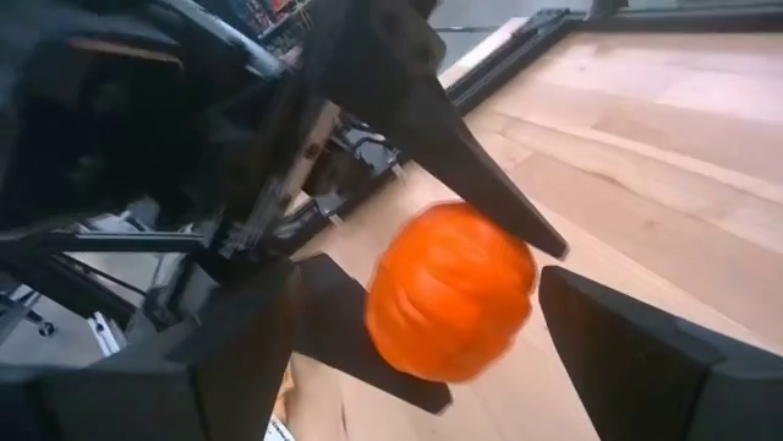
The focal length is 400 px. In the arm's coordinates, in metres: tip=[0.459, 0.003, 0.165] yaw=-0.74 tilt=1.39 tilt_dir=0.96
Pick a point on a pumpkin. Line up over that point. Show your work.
Pumpkin: pixel (447, 294)
Going straight down, the gripper lands at: (428, 284)
Offset right in the image ≈ 0.005 m
Offset up in the image ≈ -0.005 m
Image right, in the arm's axes = (cos(yaw), sin(yaw)) = (cos(-0.74), sin(-0.74)) = (0.738, -0.674)
Image up, in the arm's axes = (-sin(yaw), cos(yaw)) = (0.674, 0.738)
Move = offset right · image right + offset up · image up = 0.005 · (0.738, -0.674) + (-0.005) · (0.674, 0.738) = (0.000, -0.007) m
Target = tip + move = (0.459, 0.003) + (0.000, -0.007) = (0.459, -0.004) m
Distance to move = √(0.000² + (-0.007)²) = 0.007 m
Lined up to begin with (within 0.02 m)? 0.007 < 0.02, so yes
